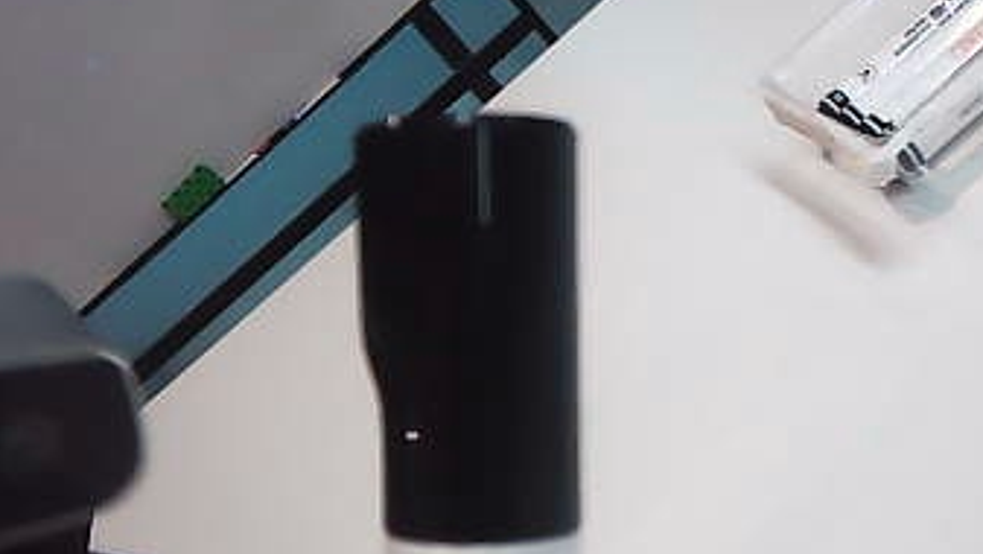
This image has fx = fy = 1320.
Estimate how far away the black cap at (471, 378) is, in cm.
9.5
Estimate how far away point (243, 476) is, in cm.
60.0
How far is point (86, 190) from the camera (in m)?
2.27
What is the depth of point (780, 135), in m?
0.50
